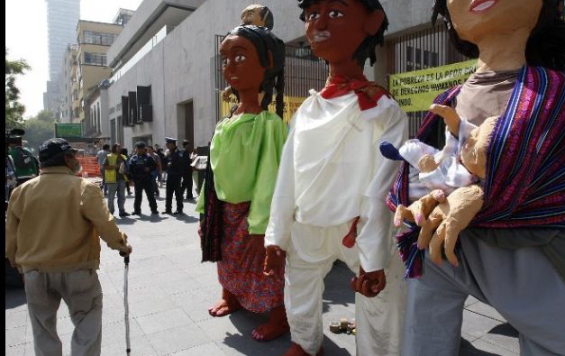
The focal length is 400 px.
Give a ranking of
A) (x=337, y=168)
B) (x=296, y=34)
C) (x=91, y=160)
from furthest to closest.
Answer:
(x=91, y=160) > (x=296, y=34) > (x=337, y=168)

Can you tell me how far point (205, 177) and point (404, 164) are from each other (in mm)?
1833

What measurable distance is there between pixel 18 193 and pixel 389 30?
5561 millimetres

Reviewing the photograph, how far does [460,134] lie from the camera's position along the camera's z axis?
1356mm

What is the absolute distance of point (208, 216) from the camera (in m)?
3.07

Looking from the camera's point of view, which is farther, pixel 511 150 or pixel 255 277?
pixel 255 277

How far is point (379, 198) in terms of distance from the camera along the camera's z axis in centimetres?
186

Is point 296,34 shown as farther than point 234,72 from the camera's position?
Yes

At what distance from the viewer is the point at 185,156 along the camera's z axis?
866 centimetres

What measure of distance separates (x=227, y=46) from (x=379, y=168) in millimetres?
1575

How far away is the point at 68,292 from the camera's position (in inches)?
90.8

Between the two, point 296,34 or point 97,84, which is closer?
point 296,34

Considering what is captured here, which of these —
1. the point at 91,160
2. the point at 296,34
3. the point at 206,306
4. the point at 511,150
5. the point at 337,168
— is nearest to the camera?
the point at 511,150

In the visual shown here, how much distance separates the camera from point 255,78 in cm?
289

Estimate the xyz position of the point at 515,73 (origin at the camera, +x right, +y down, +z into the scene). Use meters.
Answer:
(0.85, -0.38, 1.42)

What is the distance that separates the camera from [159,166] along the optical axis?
11485mm

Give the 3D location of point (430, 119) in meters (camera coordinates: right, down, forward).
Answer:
(0.62, -0.25, 1.67)

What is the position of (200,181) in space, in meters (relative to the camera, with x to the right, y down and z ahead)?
(-1.65, 0.07, 8.18)

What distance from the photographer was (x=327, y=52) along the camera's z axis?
84.3 inches

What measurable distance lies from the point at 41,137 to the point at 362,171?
8257 cm

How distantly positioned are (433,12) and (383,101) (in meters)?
0.47

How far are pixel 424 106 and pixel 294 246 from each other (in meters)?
3.81

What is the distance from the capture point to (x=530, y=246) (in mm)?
1310
